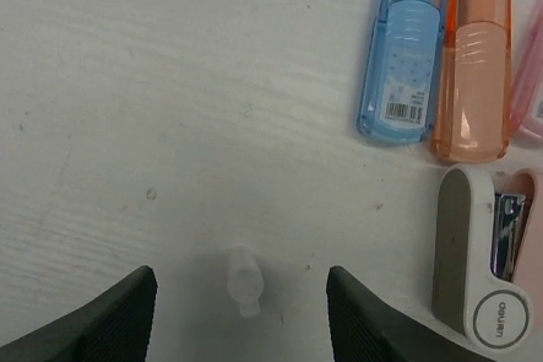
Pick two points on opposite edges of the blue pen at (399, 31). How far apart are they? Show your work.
Actual size ~ 2.4 cm
Edges: (374, 27), (442, 38)
Size in pixels = sqrt((442 - 374)**2 + (38 - 27)**2) = 69 px
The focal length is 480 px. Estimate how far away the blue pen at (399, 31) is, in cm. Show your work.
Distance = focal length * actual size / size in pixels = 480 * 2.4 / 69 = 16.7 cm
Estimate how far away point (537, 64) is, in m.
0.17
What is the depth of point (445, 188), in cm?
17.8
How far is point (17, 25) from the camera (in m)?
0.17
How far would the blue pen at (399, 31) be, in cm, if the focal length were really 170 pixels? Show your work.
Distance = focal length * actual size / size in pixels = 170 * 2.4 / 69 = 5.9 cm
